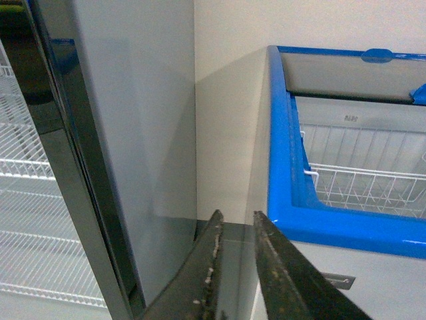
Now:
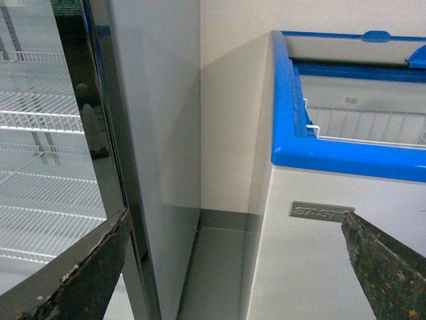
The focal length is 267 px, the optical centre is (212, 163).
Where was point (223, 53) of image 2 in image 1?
[218, 68]
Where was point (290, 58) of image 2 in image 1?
[288, 91]
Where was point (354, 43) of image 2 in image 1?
[355, 65]
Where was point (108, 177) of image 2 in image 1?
[93, 236]
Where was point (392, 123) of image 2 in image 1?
[392, 140]
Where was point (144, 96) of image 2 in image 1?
[131, 143]
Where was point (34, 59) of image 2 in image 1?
hidden
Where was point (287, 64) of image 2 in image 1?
[284, 99]
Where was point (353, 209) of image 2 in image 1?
[353, 278]
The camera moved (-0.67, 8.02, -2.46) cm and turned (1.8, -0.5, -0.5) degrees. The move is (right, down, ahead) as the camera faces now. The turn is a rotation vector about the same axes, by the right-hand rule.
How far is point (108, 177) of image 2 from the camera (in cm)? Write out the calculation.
In image 1: (93, 236)
Lens distortion: small
Corrected for the turn = (93, 236) rotated by (-1.8, 0.5, 0.5) degrees = (94, 244)
Shift in y = 244 - 177 = 67 px
Pixels from centre = 244 - 163 = 81 px
Depth = (focal length · move down - pixels from centre · move ahead) / shift = (267 · 8.02 - 81 · (-2.46)) / 67 = (2141.34 - (-199.26)) / 67 = 2340.6 / 67 = 34.9 cm
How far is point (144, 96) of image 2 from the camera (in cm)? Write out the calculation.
In image 1: (131, 143)
Lens distortion: small
Corrected for the turn = (131, 143) rotated by (-1.8, 0.5, 0.5) degrees = (134, 151)
Shift in y = 151 - 96 = 55 px
Pixels from centre = 151 - 163 = -12 px
Depth = (focal length · move down - pixels from centre · move ahead) / shift = (267 · 8.02 - (-12) · (-2.46)) / 55 = (2141.34 - 29.52) / 55 = 2111.82 / 55 = 38.4 cm
